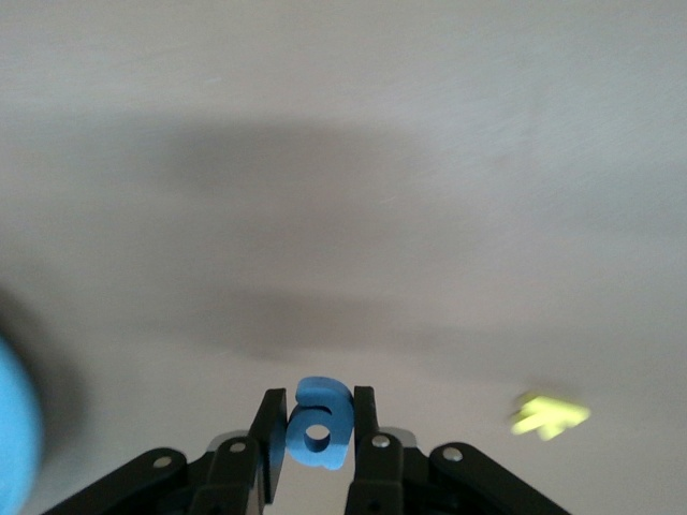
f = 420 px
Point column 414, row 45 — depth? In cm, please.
19.3 cm.
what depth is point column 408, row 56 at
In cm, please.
19.5 cm.
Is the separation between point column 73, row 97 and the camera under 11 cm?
No.
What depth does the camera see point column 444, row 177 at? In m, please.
0.209 m.
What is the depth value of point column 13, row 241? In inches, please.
9.1 in.
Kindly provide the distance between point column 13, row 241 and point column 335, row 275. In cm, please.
18.2 cm.
